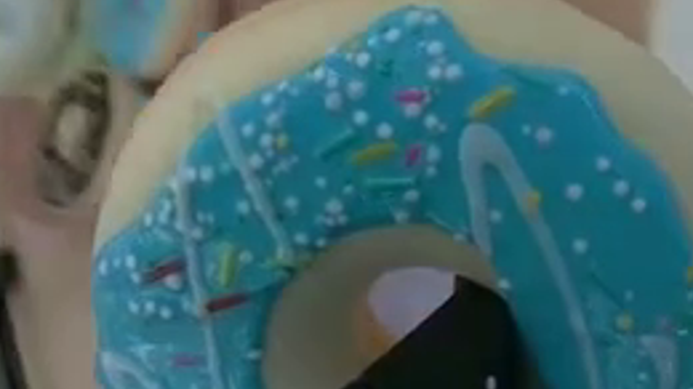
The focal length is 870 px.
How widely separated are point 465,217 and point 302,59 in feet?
0.075

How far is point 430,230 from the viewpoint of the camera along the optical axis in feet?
0.287

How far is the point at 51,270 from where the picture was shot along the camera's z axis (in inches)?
21.88

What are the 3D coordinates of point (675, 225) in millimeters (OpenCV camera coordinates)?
(31, 3, 78)

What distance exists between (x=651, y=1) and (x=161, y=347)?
0.845 ft

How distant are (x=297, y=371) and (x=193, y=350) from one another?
1.1 centimetres

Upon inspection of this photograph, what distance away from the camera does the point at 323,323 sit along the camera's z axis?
0.100 m

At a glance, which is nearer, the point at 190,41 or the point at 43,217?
the point at 190,41

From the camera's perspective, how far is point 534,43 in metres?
0.083

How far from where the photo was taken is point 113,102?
1.575 ft

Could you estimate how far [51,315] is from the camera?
54.4 cm

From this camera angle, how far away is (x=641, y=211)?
0.078m

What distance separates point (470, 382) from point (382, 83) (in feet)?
0.095

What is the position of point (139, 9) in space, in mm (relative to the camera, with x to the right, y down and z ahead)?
(-102, -96, 477)

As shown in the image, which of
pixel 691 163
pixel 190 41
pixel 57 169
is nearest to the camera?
pixel 691 163

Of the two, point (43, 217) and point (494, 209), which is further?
point (43, 217)

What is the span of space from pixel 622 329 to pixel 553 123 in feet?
0.071

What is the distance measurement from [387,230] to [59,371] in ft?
1.552

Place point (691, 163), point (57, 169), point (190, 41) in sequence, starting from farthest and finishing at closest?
point (57, 169) → point (190, 41) → point (691, 163)

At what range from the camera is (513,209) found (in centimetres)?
8.3

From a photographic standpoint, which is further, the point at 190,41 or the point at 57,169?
the point at 57,169

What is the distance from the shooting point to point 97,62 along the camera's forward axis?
0.498 m

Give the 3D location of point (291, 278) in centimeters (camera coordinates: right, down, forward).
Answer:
(-0.5, 0.9, 9.6)
